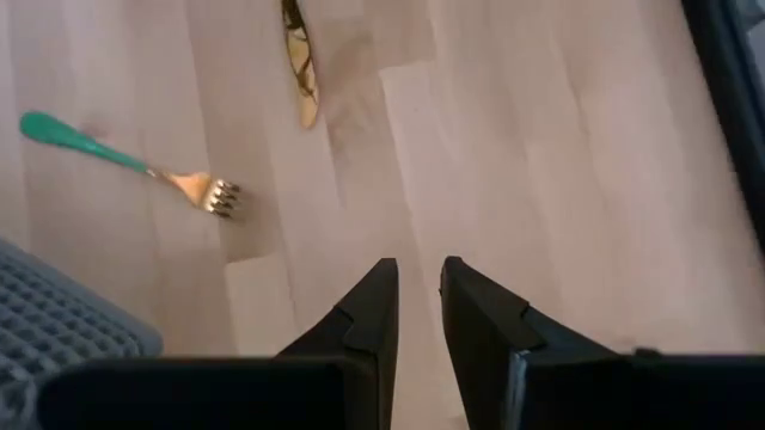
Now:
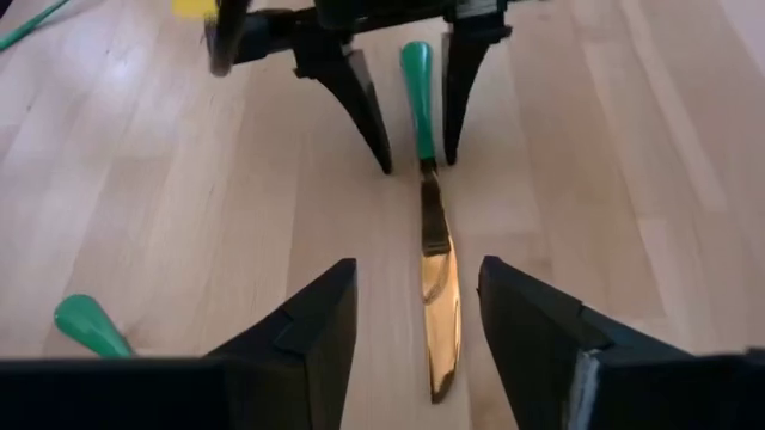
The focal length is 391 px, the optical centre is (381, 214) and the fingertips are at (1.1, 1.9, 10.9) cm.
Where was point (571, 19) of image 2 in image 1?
out of view
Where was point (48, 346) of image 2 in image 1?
[29, 157]
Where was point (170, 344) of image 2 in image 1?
[120, 130]
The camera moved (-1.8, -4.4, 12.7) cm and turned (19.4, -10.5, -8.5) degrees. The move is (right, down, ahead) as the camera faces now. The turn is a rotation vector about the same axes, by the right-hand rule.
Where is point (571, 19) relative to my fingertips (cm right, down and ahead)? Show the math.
In image 1: out of view, so can't triangulate
Estimated depth ≈ 27.1 cm
Right of the camera ≈ 13.4 cm
Down from the camera ≈ -13.7 cm
From the fingertips = (right, down, depth) - fingertips = (13.4, -13.7, 27.1) - (1.1, 1.9, 10.9) = (12.3, -15.6, 16.2) cm
Between the fingers? no
